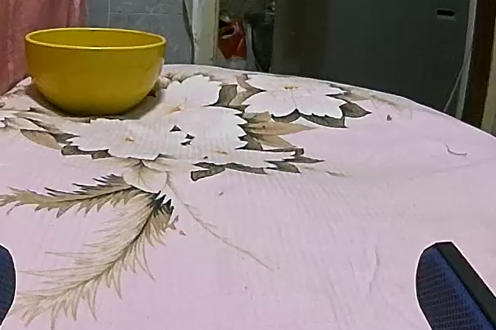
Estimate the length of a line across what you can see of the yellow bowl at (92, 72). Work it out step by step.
Physical size: about 12.1 cm
Edges: (29, 69), (159, 73)
Size in the image = sqrt((159 - 29)^2 + (73 - 69)^2) = 130 px
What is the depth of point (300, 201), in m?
0.262
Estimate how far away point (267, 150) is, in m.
0.379
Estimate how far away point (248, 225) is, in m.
0.235
